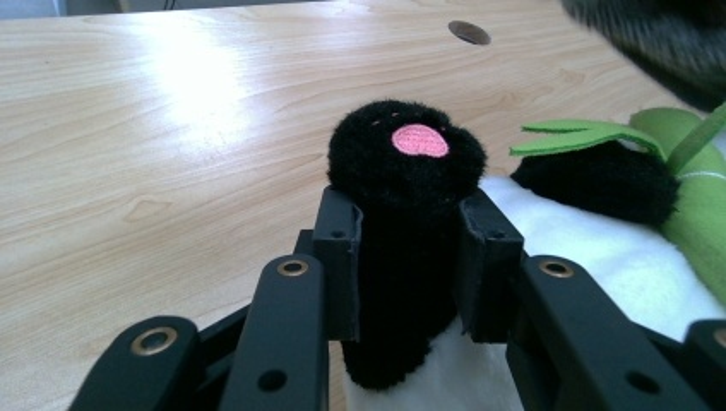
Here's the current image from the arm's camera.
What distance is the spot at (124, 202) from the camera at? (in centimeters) Its depth is about 18.4 centimeters.
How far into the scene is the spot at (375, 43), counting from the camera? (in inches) The spot at (375, 43) sits about 13.3 inches away.
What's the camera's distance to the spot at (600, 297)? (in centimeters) It's roughly 6.5 centimeters from the lens.
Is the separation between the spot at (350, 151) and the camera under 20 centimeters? Yes.
